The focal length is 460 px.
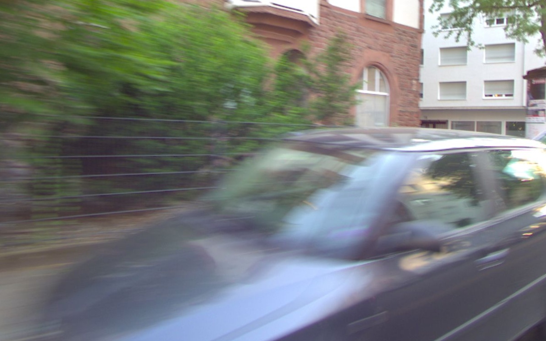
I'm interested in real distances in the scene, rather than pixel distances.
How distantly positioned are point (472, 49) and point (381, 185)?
116 feet

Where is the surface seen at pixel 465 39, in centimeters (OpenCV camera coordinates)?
(1548, -1006, 3485)

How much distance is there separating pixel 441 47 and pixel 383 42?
22.7 m

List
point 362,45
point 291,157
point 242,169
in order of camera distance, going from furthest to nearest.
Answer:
point 362,45, point 242,169, point 291,157

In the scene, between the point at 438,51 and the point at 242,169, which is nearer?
the point at 242,169

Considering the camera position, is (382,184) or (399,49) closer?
(382,184)

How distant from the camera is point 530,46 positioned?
106 feet

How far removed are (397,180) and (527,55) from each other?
34.6 meters

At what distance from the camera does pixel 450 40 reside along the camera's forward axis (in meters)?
35.5

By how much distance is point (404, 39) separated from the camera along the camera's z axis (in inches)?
673

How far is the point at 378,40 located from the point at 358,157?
14.9m

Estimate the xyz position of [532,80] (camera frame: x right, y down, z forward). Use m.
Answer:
(10.52, -3.47, 17.57)

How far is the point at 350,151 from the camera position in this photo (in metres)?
2.48

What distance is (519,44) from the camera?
32796mm

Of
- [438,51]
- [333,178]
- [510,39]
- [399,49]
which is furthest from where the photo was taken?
[438,51]

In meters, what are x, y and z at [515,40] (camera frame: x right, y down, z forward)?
(18.66, -9.59, 33.15)

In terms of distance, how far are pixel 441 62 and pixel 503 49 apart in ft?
15.5

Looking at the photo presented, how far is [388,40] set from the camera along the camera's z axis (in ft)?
54.3

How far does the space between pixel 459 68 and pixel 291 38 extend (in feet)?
86.6

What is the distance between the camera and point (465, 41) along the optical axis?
34.9 meters

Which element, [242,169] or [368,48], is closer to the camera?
[242,169]

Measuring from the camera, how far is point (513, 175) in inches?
121

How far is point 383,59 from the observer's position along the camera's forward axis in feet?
53.8
